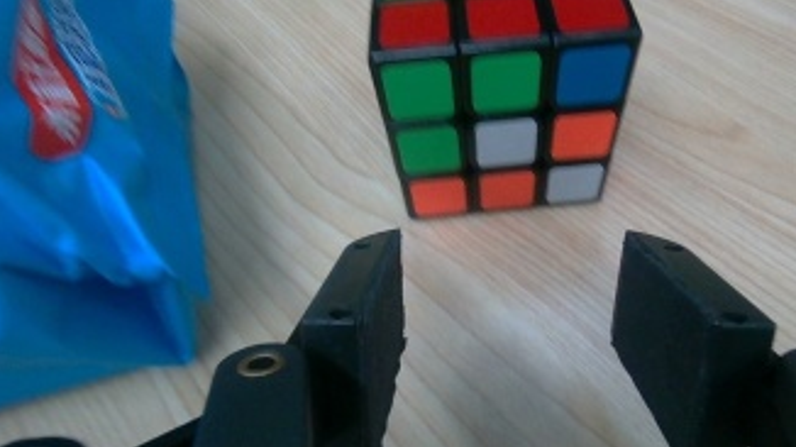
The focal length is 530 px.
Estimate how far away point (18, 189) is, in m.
0.083
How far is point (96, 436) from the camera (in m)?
0.124
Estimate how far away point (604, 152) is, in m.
0.133
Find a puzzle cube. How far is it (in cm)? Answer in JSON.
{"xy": [496, 79], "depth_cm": 11.2}
